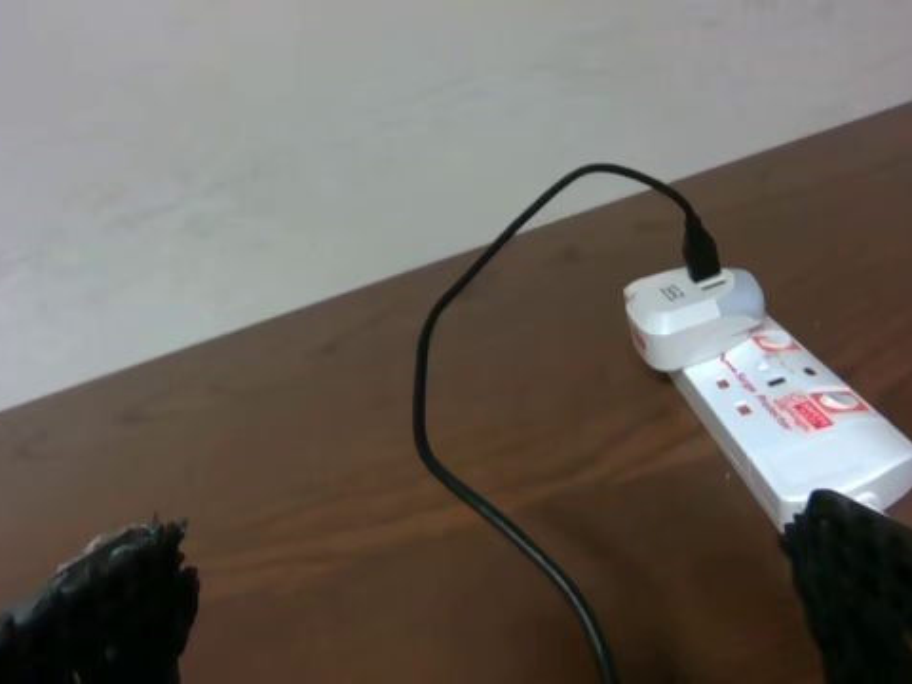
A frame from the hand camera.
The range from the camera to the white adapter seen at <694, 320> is 12.6in.
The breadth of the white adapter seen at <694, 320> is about 2.7in.
